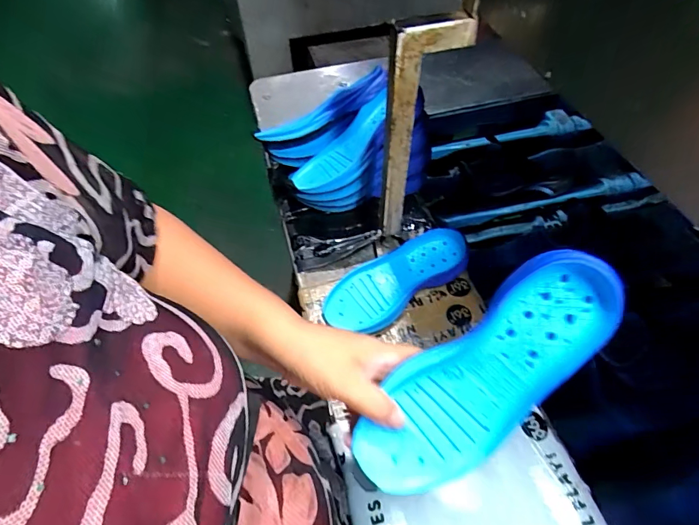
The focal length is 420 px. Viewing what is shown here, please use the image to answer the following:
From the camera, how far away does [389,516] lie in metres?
0.432

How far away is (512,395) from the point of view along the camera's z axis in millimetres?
315

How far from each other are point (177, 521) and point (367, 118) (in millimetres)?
564

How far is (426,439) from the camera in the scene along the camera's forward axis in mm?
325

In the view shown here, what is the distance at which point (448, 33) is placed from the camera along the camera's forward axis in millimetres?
383

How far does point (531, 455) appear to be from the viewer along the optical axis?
463mm

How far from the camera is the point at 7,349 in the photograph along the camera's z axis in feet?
0.520

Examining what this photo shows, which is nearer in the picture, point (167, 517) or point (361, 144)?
point (167, 517)

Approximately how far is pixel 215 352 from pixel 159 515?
8.5cm

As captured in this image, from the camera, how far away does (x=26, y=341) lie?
0.163 metres

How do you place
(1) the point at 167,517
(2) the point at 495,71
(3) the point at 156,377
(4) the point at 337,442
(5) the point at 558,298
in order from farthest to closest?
(2) the point at 495,71 → (4) the point at 337,442 → (5) the point at 558,298 → (3) the point at 156,377 → (1) the point at 167,517

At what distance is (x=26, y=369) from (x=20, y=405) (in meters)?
0.013

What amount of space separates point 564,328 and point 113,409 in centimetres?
29.0

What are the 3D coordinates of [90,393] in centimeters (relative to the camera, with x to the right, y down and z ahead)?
(-10.9, 5.5, 17.6)

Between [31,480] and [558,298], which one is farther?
[558,298]

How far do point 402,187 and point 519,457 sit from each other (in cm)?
33.7

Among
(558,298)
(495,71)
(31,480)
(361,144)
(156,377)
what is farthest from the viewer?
(495,71)

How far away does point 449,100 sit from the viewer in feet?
2.802

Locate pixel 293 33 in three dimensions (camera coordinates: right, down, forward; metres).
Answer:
(-0.227, -0.923, 1.686)

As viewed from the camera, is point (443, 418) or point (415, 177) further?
point (415, 177)

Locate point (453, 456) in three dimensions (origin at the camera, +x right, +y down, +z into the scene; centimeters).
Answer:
(7.9, 14.8, 31.9)

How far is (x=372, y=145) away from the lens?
591mm

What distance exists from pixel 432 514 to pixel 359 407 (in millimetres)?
208
